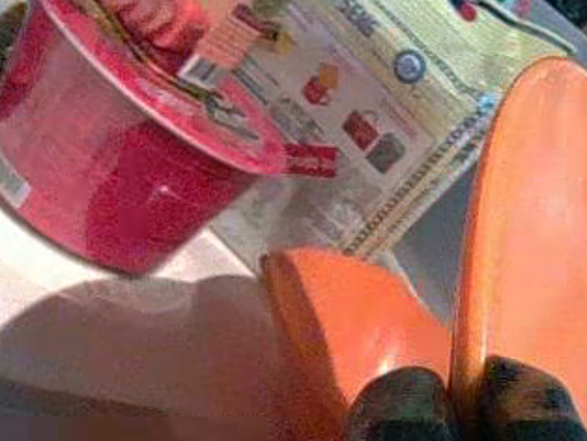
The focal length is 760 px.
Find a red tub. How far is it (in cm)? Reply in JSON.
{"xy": [114, 163], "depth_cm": 31.9}
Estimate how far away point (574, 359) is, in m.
0.192
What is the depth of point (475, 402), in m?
0.089
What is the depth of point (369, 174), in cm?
42.6
